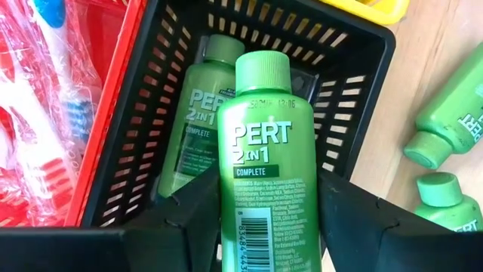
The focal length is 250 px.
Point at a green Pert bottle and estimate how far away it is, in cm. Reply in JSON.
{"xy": [270, 242], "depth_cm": 8.0}
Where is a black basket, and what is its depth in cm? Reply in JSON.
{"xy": [337, 47], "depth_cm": 13.4}
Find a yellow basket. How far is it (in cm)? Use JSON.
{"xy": [383, 11], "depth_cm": 11.5}
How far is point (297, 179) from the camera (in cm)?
8.2
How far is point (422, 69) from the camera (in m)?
0.181
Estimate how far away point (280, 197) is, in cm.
8.1
